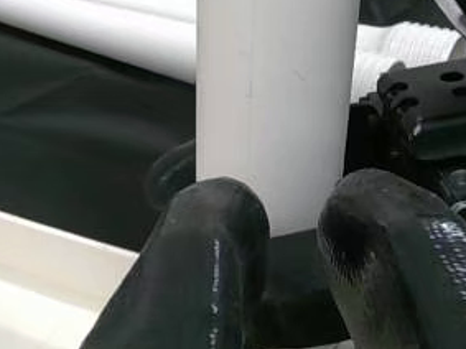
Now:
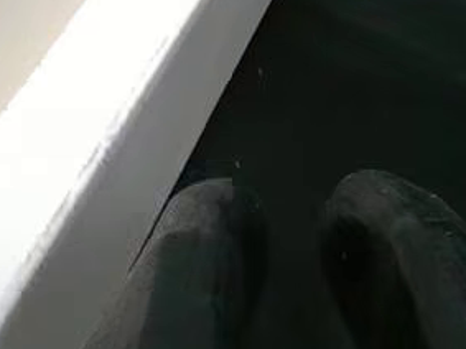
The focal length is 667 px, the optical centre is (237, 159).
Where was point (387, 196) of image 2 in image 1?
on the gripper
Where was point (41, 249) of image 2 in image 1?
out of view
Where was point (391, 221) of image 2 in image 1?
on the gripper
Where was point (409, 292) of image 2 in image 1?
on the gripper
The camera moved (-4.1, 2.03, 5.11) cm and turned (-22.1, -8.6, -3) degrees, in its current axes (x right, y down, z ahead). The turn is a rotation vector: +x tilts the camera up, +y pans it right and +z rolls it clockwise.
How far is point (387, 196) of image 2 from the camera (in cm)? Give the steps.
Same point in image 1: it moves with the camera, so can't triangulate
Depth ~ 8.4 cm
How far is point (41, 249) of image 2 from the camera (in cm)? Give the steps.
Same point in image 1: out of view, so can't triangulate
Depth ~ 9.6 cm
